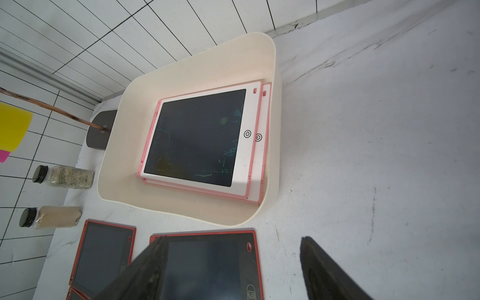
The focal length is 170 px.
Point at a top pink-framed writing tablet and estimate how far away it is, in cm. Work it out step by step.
Pixel: (199, 149)
Edge pixels: (192, 188), (206, 91)
Apparent span = √((206 - 192)² + (188 - 91)²) = 98 px
Actual span ≈ 18.8 cm
Distance from the camera = focal length · actual span / apparent span = 170 · 18.8 / 98 = 32.6 cm
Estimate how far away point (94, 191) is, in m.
0.487
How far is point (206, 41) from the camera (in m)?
0.391
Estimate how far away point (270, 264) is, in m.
0.222
